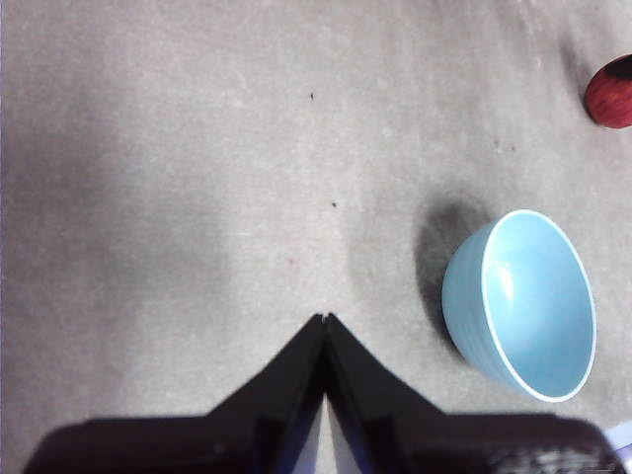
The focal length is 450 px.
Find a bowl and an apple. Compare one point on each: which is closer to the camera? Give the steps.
Bowl: pixel (520, 304), depth ≈ 34.3 cm
Apple: pixel (609, 91), depth ≈ 47.5 cm
Depths: 34.3 < 47.5
Closer: bowl
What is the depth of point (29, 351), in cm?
17.6
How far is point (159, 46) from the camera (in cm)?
23.6
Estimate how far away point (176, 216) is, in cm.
22.1
